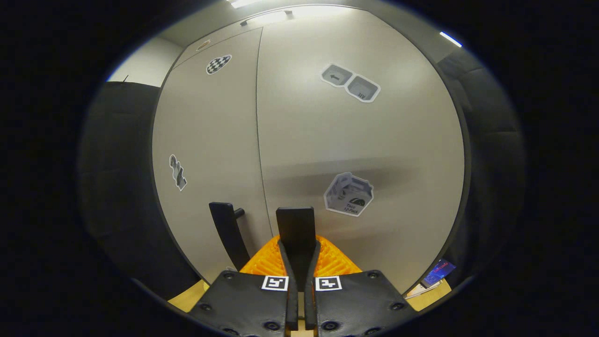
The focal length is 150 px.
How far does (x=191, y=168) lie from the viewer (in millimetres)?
170

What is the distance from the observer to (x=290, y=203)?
0.500 feet

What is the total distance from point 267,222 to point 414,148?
0.618ft

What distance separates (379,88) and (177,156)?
0.959 feet

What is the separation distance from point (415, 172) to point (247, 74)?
238 mm

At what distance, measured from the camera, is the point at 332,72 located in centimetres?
12.8

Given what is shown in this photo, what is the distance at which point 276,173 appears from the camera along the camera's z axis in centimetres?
15.1

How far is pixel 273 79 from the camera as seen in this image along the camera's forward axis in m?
0.140

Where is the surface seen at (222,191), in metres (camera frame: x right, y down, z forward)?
(-0.095, 0.027, 0.164)

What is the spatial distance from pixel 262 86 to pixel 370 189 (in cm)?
17.4

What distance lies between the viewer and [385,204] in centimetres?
13.6

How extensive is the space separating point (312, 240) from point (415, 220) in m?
0.129

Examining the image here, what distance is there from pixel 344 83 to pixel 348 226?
0.175 m

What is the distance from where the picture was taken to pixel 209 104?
15.6 cm

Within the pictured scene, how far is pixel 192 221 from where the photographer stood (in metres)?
0.185

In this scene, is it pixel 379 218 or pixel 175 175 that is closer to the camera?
pixel 379 218

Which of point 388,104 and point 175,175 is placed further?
point 175,175

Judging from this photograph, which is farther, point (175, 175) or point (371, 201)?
point (175, 175)

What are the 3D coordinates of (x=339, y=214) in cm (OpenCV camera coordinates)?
(4.1, 5.0, 14.6)

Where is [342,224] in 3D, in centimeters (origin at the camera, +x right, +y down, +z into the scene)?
(4.4, 6.4, 14.7)

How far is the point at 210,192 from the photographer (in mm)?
168
